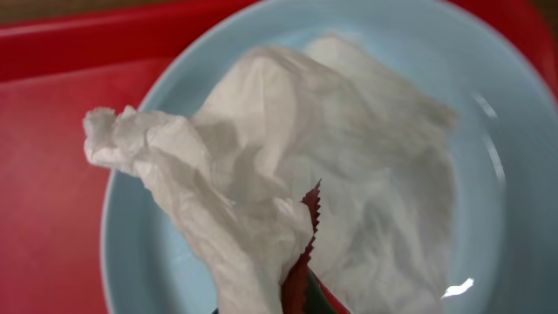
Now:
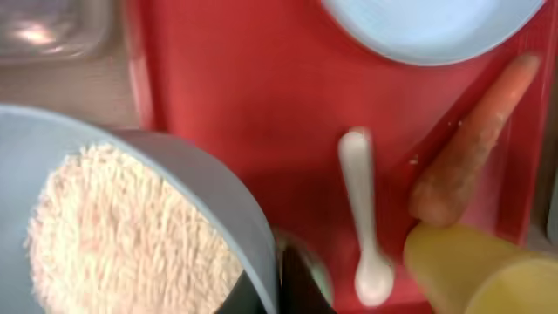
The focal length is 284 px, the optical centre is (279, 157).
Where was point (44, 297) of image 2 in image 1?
out of view
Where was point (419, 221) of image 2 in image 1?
out of view
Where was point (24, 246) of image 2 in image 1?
out of view
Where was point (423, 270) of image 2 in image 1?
out of view
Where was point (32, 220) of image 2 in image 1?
out of view
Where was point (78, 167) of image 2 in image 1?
out of view
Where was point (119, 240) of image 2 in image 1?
out of view
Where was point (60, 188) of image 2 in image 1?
out of view
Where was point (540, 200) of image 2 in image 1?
out of view
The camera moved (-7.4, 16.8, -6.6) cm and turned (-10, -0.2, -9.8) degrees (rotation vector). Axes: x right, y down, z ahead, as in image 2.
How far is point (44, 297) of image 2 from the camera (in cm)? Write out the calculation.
Match in image 1: out of view, so can't triangulate
Estimated depth ≈ 11.5 cm
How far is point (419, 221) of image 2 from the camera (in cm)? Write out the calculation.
Match in image 1: out of view, so can't triangulate
Estimated depth ≈ 23.8 cm
